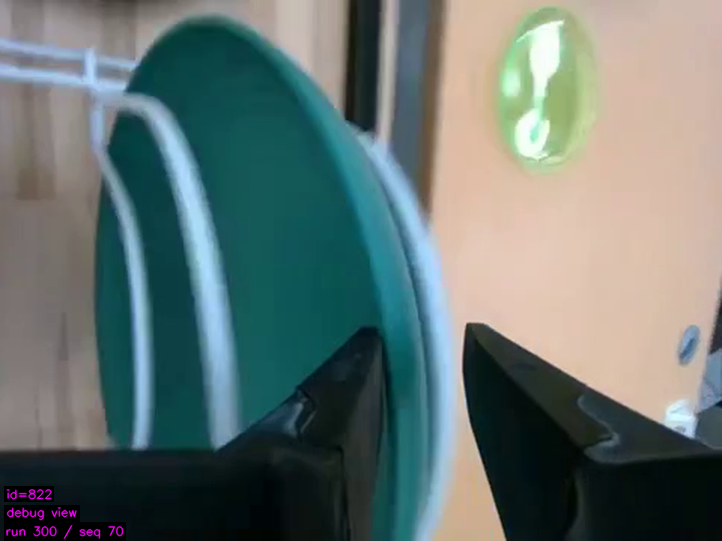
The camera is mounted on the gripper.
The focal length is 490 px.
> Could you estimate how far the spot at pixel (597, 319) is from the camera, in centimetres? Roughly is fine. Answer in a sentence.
The spot at pixel (597, 319) sits 63cm from the camera.
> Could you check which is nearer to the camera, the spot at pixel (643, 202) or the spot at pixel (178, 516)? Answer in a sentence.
From the camera's viewpoint, the closer of the spot at pixel (643, 202) and the spot at pixel (178, 516) is the spot at pixel (178, 516).
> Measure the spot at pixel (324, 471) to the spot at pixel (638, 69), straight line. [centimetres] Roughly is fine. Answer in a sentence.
In the real scene, the spot at pixel (324, 471) and the spot at pixel (638, 69) are separated by 66cm, point to point.
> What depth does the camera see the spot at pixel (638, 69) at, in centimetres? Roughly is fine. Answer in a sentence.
The camera sees the spot at pixel (638, 69) at a depth of 56cm.
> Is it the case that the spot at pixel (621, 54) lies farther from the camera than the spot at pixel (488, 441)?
yes
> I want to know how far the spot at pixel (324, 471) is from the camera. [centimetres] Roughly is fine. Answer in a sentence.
The z-distance from the camera to the spot at pixel (324, 471) is 5cm.
